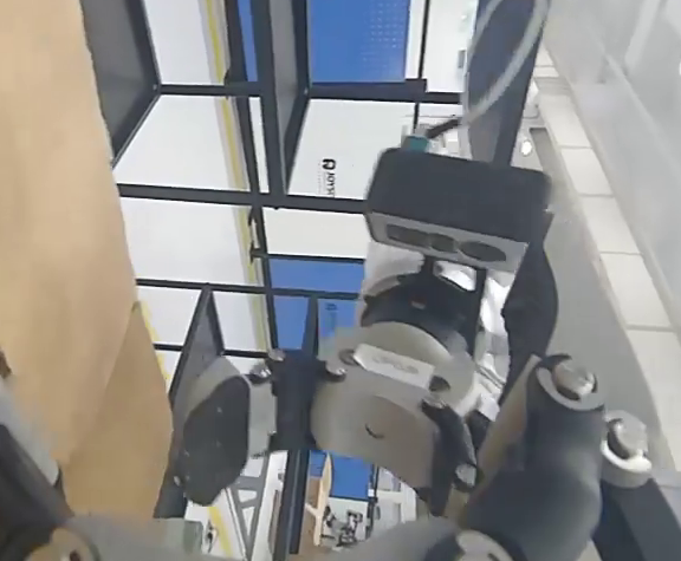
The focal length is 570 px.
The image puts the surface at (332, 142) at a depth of 3.337 m.
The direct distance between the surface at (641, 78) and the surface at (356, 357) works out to 6.477 m.
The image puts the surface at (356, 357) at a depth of 0.265 m.
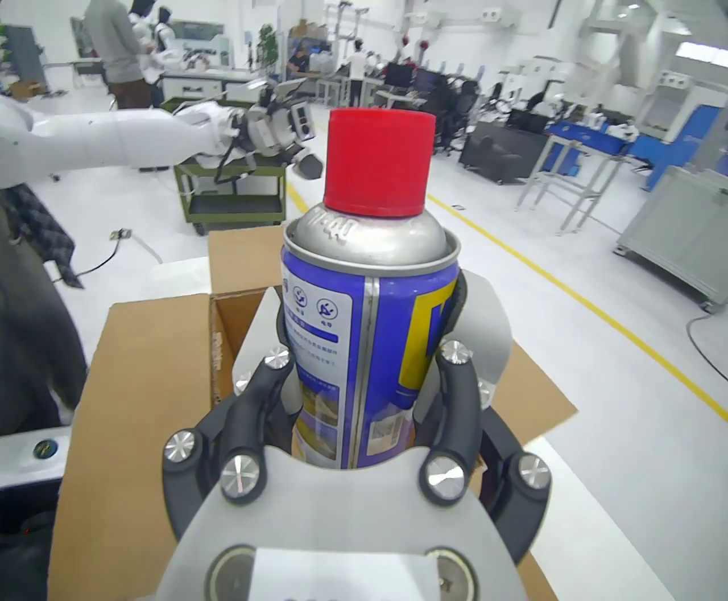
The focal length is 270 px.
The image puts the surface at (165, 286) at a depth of 0.608 m.
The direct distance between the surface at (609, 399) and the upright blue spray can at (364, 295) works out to 1.833 m.
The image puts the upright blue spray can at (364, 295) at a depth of 0.078 m.
